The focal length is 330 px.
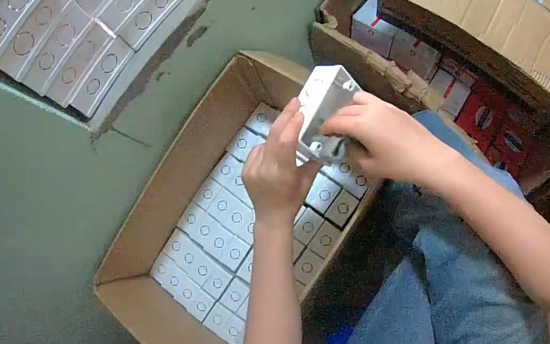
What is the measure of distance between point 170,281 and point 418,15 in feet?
2.808

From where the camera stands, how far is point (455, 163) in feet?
0.941

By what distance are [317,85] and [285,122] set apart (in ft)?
0.199

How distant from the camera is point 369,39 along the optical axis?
0.816m

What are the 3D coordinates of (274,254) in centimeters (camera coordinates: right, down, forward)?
(-0.1, 10.1, 39.8)

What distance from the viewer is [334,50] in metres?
0.689

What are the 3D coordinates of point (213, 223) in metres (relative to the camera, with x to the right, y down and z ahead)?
(-0.126, 0.103, 0.659)

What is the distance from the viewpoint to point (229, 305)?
0.619 meters

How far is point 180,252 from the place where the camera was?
0.659 m

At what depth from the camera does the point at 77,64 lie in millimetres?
319

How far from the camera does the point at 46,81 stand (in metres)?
0.291

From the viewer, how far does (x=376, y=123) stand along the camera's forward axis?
313mm

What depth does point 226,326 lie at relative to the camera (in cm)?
61.3

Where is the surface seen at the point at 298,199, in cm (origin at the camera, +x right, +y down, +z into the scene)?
(2.8, 3.3, 39.8)
